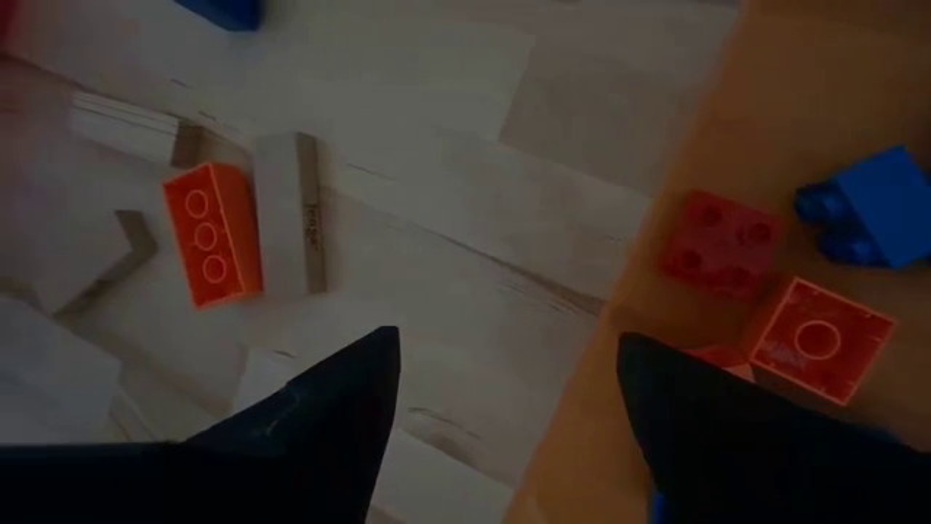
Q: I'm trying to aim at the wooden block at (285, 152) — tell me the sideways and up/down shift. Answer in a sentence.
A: Adjust 95 mm left and 27 mm up.
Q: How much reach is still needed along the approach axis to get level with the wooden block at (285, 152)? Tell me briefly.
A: 125 mm.
